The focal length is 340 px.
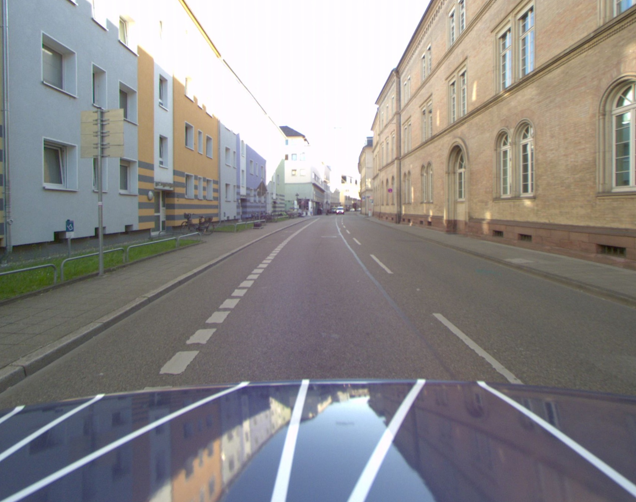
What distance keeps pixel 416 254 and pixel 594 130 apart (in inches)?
237

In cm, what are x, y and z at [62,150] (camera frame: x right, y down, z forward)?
(-751, -296, 945)

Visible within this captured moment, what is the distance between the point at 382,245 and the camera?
14.5 m

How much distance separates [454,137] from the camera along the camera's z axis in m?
18.0

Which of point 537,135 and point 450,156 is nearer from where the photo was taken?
point 537,135

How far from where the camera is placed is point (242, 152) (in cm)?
2909

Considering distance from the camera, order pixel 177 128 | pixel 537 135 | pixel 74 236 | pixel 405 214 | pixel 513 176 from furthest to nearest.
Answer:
pixel 405 214, pixel 177 128, pixel 513 176, pixel 537 135, pixel 74 236

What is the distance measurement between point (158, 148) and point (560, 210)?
15355mm

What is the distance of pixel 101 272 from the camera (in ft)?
25.5

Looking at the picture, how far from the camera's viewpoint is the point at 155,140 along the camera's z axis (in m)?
14.3

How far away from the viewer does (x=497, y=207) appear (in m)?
14.0

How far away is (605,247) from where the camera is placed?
879 cm

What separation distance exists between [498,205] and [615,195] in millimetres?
5286

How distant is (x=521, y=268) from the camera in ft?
30.6

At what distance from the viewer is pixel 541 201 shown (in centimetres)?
1125

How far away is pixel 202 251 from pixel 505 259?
9900 millimetres

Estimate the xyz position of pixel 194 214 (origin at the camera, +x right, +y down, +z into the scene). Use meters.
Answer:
(-7.05, -2.13, 19.03)

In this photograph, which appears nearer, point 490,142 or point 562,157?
point 562,157

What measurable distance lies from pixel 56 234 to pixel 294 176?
189 ft

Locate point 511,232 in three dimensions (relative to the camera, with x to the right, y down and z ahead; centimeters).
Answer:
(715, -76, 1297)

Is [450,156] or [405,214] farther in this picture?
[405,214]

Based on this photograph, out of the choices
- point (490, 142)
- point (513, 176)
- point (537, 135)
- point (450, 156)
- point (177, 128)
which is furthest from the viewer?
point (450, 156)

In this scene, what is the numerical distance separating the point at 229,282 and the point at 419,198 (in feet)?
66.8
